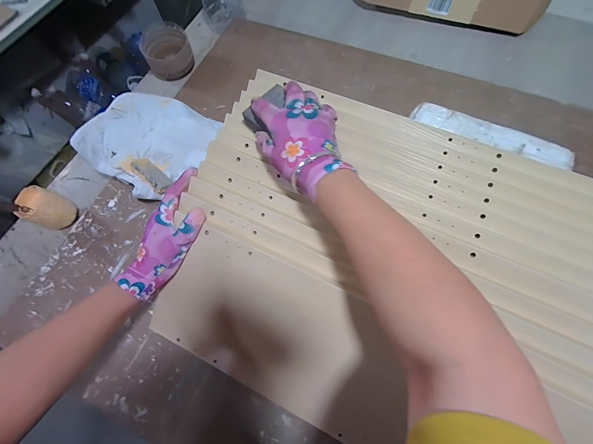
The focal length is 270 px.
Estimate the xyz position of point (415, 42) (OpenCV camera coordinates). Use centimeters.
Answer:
(28.4, -42.9, 63.9)

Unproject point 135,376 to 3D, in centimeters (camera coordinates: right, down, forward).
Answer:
(-23.9, 22.9, 39.9)

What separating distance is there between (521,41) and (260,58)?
60.2 cm

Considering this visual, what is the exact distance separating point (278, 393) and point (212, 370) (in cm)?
10.2

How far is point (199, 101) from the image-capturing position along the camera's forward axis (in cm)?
59.2

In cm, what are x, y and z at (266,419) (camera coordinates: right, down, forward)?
(-4.1, 27.2, 36.9)

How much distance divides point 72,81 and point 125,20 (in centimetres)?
42.0

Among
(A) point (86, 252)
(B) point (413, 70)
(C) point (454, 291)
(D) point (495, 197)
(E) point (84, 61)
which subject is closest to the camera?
(C) point (454, 291)

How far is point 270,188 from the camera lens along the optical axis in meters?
0.364

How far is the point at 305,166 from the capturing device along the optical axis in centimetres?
28.8

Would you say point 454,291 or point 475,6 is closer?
point 454,291

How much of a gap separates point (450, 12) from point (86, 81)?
4.508 feet

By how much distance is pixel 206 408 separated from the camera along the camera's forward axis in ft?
1.217

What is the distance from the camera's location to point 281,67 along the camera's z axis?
0.606m

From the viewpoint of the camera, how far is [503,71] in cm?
59.4

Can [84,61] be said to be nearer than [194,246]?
No

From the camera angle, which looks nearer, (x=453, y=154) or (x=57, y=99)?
(x=453, y=154)

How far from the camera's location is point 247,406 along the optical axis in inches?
14.63

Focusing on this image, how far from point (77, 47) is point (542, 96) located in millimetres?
1670

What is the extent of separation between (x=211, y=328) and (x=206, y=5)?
27.90 inches

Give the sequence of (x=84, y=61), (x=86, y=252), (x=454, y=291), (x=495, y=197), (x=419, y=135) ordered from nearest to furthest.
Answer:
(x=454, y=291), (x=495, y=197), (x=419, y=135), (x=86, y=252), (x=84, y=61)

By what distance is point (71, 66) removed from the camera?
1177mm

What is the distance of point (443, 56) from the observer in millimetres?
621
